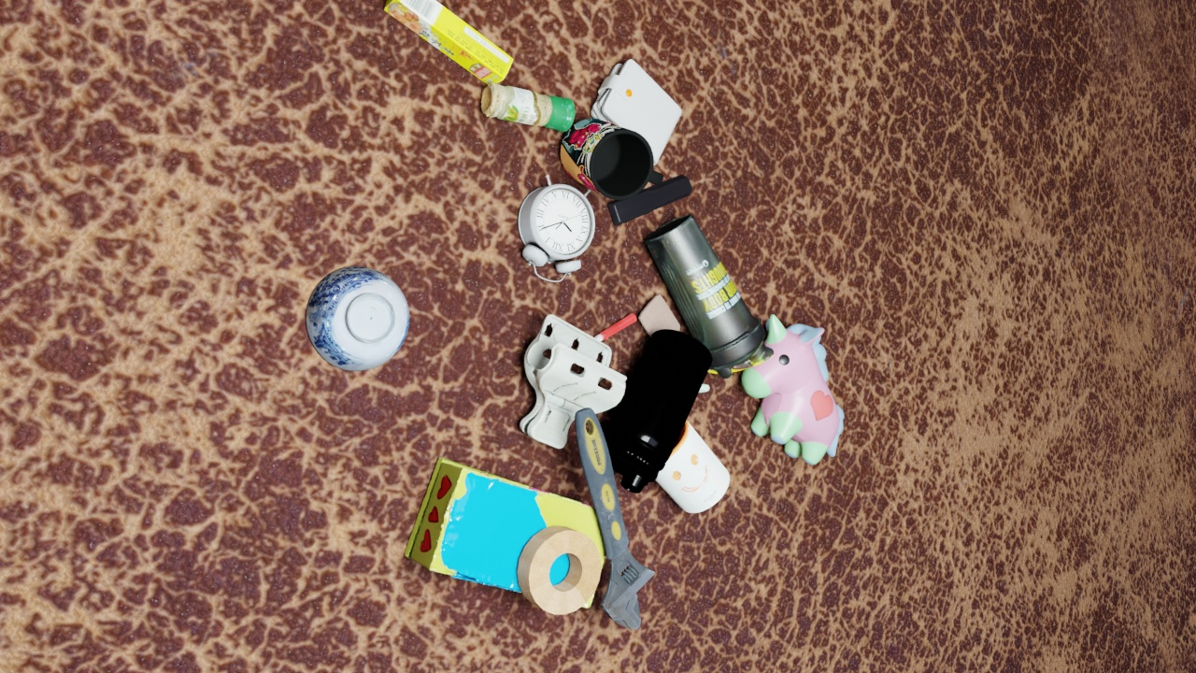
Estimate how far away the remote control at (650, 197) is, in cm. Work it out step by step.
Edges: (610, 215), (690, 183)
Actual span across the view ≈ 11.5 cm
Span in the image = sqrt((690 - 610)^2 + (215 - 183)^2) = 86 px
Focal length ≈ 860 px
Distance = focal length * actual span / span in the image = 860 * 11.5 / 86 = 115.0 cm
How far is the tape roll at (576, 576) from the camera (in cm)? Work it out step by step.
Edges: (559, 526), (559, 615)
Actual span across the view ≈ 10.0 cm
Span in the image = 615 - 526 = 89 px
Distance = focal length * actual span / span in the image = 860 * 10.0 / 89 = 96.6 cm
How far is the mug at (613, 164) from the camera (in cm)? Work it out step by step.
Edges: (560, 158), (653, 158)
Actual span across the view ≈ 11.4 cm
Span in the image = 653 - 560 = 93 px
Distance = focal length * actual span / span in the image = 860 * 11.4 / 93 = 105.4 cm
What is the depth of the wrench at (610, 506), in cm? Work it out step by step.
Edges: (593, 412), (626, 628)
Actual span across the view ≈ 25.6 cm
Span in the image = sqrt((626 - 593)^2 + (628 - 412)^2) = 219 px
Distance = focal length * actual span / span in the image = 860 * 25.6 / 219 = 100.5 cm
